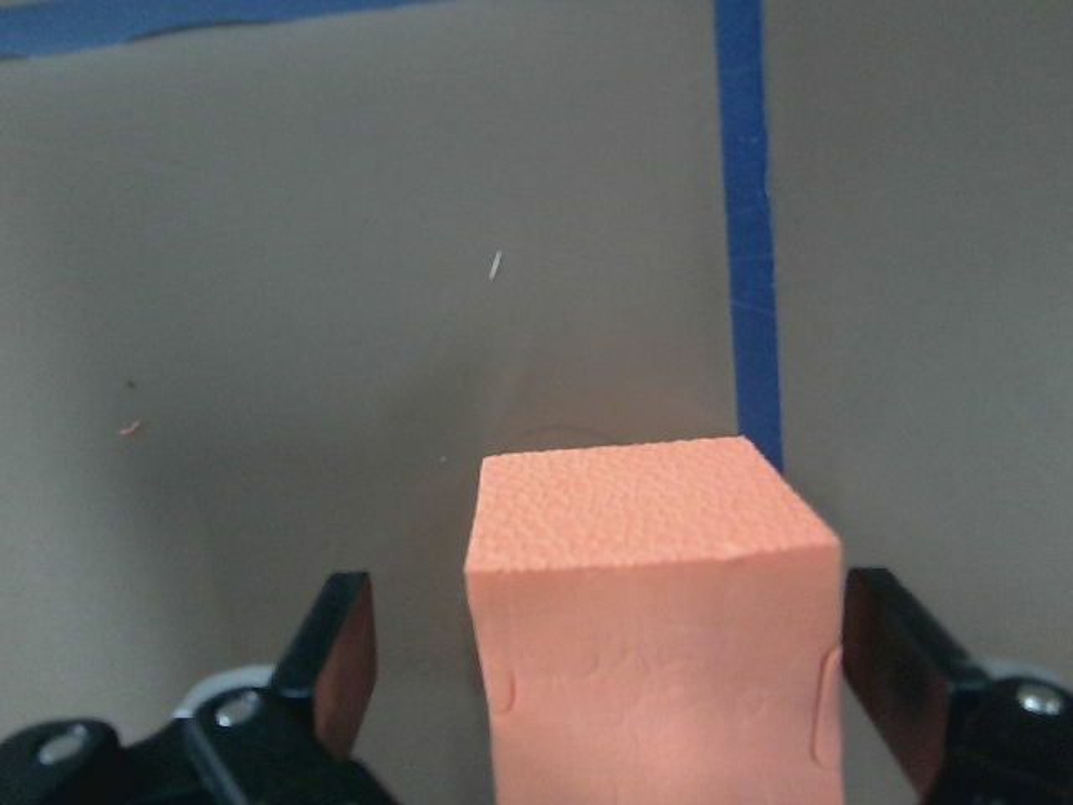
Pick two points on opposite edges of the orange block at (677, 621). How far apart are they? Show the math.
Physical size ≈ 5.6 cm
Endpoints: (473, 621), (839, 621)
Apparent size = 839 - 473 = 366 px
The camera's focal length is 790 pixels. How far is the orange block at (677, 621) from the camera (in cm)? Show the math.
Depth = focal length × physical size / apparent size = 790 × 5.6 / 366 = 12.1 cm
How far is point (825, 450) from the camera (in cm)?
17.9
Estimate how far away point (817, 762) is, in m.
0.126
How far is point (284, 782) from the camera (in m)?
0.081
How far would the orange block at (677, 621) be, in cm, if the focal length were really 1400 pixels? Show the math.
Depth = focal length × physical size / apparent size = 1400 × 5.6 / 366 = 21.4 cm
